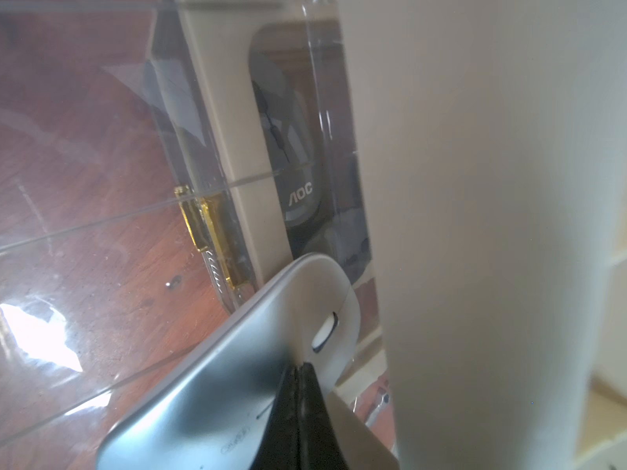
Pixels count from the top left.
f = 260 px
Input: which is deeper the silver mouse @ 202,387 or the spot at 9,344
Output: spot at 9,344
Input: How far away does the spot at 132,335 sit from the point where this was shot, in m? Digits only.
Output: 0.223
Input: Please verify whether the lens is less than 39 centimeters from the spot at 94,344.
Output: yep
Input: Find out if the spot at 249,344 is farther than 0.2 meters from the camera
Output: nope
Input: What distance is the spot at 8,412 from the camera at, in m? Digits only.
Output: 0.186
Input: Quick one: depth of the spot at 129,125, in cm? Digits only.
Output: 19.3
